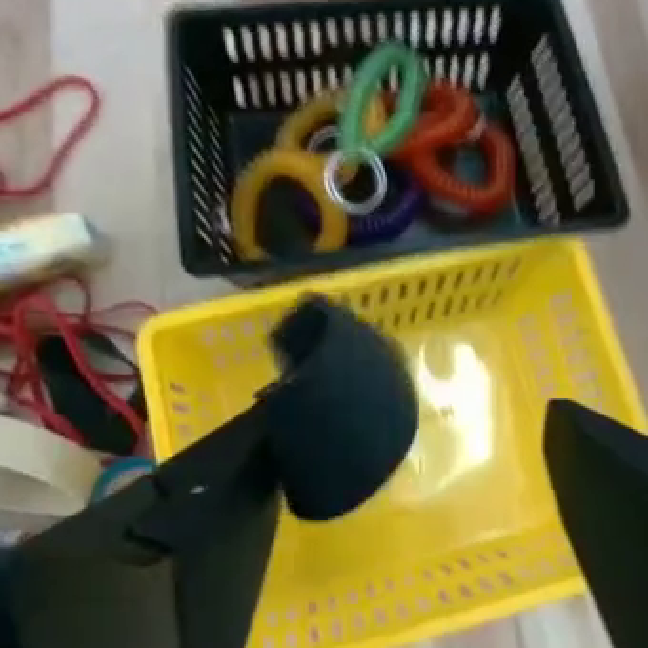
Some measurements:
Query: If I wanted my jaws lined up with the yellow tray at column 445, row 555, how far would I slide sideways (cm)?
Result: Estimate: 2.2 cm right.
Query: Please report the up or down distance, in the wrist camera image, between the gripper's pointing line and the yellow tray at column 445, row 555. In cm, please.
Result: A correction of 11.3 cm down.
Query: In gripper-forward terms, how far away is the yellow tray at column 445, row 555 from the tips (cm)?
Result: Around 9.3 cm to go.
